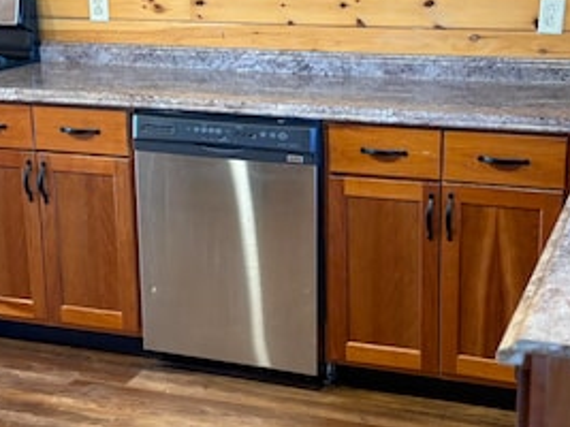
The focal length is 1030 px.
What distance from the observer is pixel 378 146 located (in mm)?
2949

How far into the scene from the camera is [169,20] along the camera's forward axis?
12.0ft

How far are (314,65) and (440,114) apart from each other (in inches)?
29.5

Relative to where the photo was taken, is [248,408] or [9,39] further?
[9,39]

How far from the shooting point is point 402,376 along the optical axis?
3.19m

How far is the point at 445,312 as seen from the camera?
3.02m

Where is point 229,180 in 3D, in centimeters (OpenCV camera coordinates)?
(-17, -10, 311)

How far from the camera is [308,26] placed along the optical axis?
348 centimetres

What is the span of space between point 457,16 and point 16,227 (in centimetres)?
161

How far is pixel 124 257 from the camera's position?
132 inches

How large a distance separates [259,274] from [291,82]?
2.18 feet

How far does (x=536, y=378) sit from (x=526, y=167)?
1541 millimetres

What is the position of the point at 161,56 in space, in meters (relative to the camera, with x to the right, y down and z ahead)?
(-0.44, -0.56, 3.70)

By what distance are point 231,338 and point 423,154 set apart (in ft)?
2.83

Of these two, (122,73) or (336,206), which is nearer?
(336,206)

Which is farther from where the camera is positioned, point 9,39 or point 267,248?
point 9,39

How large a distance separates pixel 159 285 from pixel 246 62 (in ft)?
2.75

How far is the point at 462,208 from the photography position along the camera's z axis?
115 inches

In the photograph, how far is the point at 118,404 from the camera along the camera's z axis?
10.4 feet

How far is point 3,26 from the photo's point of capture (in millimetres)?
3789

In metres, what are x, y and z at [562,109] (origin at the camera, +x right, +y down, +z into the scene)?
(0.78, -0.29, 2.85)
